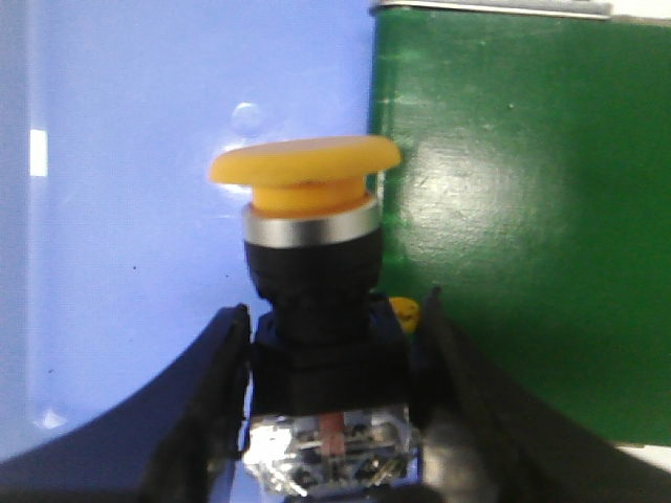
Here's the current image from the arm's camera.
(1) Less than 0.2 m from the camera: is that where the button seen at (309,262) is?
Solution: Yes.
(2) If you stretched a string from the point at (289,413) straight to the button seen at (309,262), how long would it be (m)? No need to be exact. Just the number.
Solution: 0.03
(3) Guess how far the point at (289,413) is from the lens. Give it in m. No need to be exact. Just the number.
Solution: 0.11
(4) Any idea how far the point at (437,481) is from the point at (654,57) (m)? No need to be exact. Just the number.
Solution: 0.16
